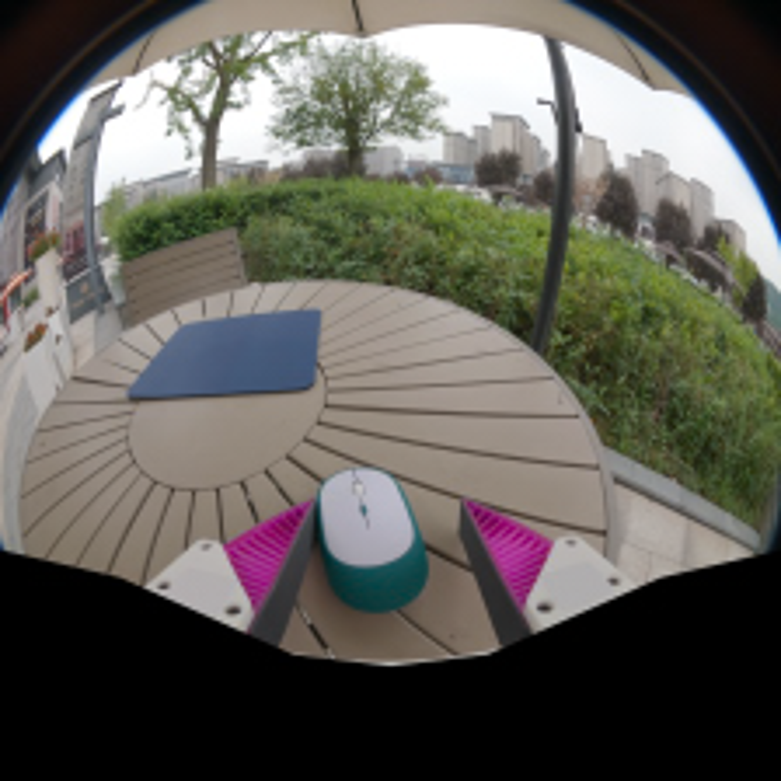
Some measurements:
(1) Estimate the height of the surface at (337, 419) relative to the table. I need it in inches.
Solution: 0.0
